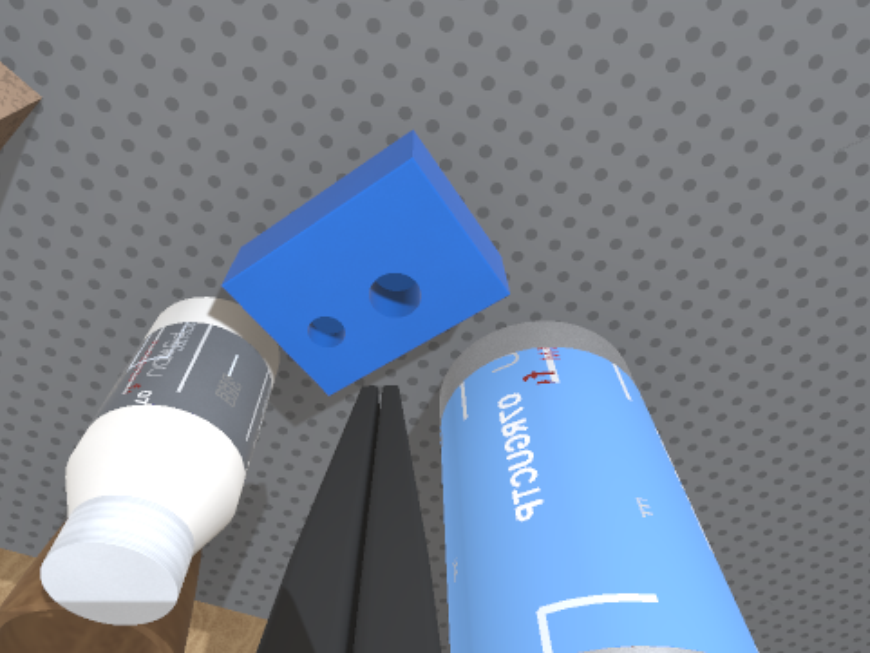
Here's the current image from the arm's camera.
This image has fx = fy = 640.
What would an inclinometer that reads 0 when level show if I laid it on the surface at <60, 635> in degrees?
around 84 degrees
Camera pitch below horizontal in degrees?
around 56 degrees
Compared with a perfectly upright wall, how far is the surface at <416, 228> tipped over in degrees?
around 90 degrees
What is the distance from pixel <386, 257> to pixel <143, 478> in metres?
around 0.081 m
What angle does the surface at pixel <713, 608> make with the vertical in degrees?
around 0 degrees
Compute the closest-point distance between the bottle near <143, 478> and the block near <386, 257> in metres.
around 0.012 m
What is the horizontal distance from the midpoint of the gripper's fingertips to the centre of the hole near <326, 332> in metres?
around 0.023 m
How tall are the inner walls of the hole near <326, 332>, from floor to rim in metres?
around 0.007 m
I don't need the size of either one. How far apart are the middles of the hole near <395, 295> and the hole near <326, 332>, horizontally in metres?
around 0.024 m
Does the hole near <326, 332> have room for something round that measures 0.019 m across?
no
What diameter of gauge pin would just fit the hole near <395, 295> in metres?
around 0.015 m
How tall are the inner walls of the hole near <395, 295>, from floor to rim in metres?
around 0.015 m
